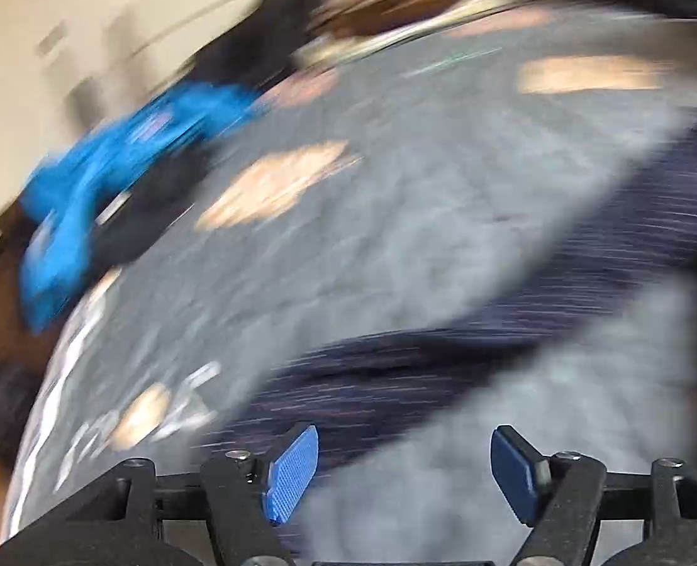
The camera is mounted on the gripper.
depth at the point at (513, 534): 21.3 cm
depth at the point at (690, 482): 7.0 cm
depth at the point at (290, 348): 38.9 cm
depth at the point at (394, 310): 37.5 cm
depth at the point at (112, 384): 45.9 cm
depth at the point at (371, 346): 26.3 cm
